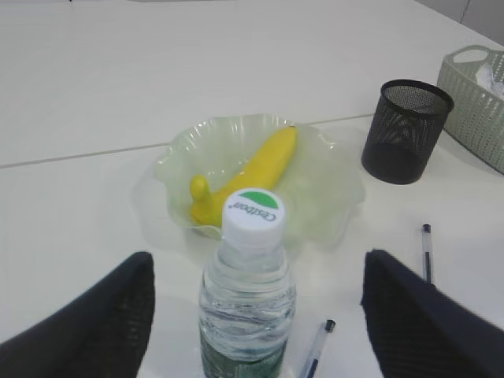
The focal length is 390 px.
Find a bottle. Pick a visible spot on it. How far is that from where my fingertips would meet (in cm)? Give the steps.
Where the fingertips would meet: pixel (260, 278), depth: about 12.0 cm
Bottle: pixel (247, 293), depth: about 20.5 cm
Forward = object depth - fingertip depth = 20.5 - 12.0 = 8.5 cm
Right of the fingertips: about -0.5 cm
Down from the fingertips: about 3.0 cm
Distance = sqrt(forward^2 + right^2 + down^2) = sqrt(8.5^2 + (-0.5)^2 + 3.0^2) = 9.0 cm
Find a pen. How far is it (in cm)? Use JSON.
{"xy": [316, 352], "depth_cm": 32.0}
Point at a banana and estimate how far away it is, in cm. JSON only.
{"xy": [264, 168], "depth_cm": 42.8}
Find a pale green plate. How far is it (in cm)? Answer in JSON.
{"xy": [320, 188], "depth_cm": 44.9}
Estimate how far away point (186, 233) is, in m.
0.404
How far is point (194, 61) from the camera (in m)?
0.708
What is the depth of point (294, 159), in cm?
47.2
